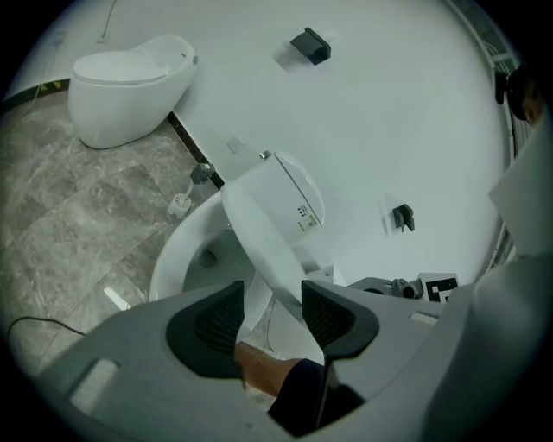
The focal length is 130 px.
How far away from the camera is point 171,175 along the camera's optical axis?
694 mm

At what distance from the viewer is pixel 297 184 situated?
0.510 metres

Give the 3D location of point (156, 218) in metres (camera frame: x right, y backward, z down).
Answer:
(-0.630, -0.546, 0.000)

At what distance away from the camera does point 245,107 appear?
643mm

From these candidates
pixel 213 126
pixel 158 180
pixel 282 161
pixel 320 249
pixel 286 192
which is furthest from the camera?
pixel 320 249

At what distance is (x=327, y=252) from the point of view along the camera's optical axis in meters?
1.041

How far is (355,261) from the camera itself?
1011 mm

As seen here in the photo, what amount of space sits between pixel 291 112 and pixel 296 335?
1315 millimetres

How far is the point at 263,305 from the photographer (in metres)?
0.348

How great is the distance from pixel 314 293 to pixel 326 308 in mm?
13

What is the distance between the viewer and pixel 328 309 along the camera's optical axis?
0.202 feet

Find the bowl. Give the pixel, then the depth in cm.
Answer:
[186,259], 24.6 cm

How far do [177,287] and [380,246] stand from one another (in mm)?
1238

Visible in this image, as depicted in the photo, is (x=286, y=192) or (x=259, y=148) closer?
(x=286, y=192)

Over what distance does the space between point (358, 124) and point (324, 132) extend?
195mm

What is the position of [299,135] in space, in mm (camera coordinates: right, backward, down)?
(130, -665, -479)

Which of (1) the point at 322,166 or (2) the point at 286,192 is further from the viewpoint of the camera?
(1) the point at 322,166

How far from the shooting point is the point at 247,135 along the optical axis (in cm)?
73.5
